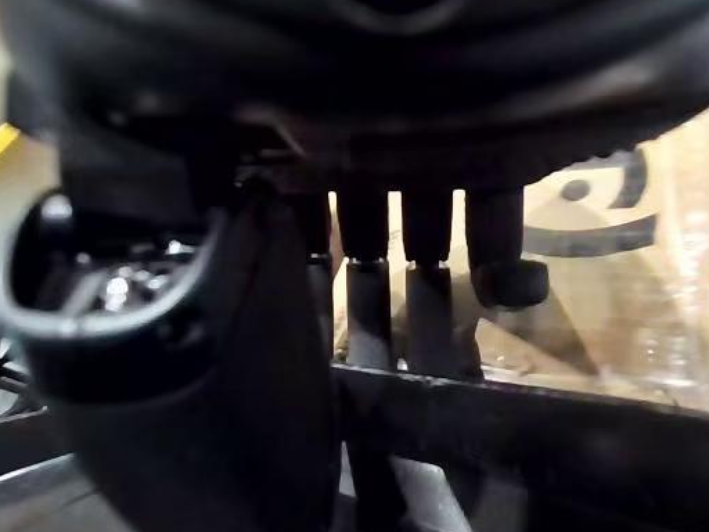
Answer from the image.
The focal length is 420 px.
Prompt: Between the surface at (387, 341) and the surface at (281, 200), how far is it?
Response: 2.7 in.

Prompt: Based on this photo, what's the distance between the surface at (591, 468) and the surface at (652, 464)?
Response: 0.4 in.

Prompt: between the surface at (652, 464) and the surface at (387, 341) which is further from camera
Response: The surface at (387, 341).

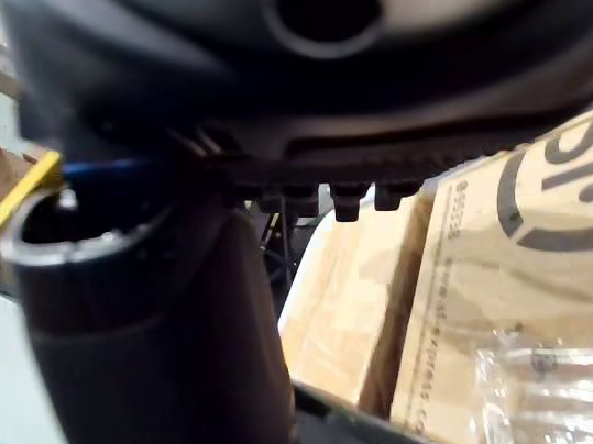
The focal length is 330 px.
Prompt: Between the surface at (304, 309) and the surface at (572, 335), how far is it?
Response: 7.6 in.

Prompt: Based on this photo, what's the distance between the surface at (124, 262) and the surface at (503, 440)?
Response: 6.2 in.

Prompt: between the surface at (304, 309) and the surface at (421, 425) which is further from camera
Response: The surface at (304, 309).

